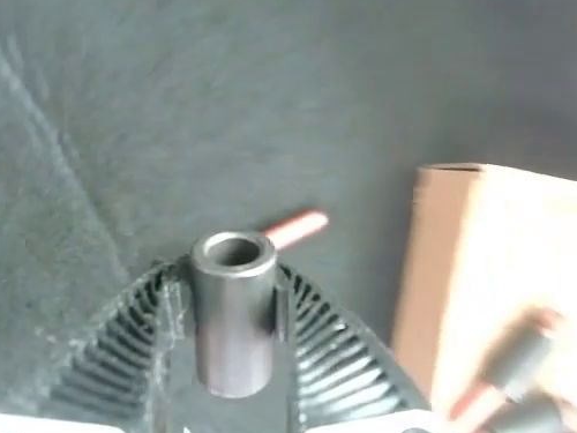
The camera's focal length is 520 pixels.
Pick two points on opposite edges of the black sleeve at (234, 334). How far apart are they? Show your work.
Actual size ≈ 4.2 cm
Opposite edges: (234, 232), (234, 397)
Size in pixels = 397 − 232 = 165 px
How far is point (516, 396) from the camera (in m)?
0.27
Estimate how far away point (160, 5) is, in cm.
22.3
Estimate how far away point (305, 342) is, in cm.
10.2
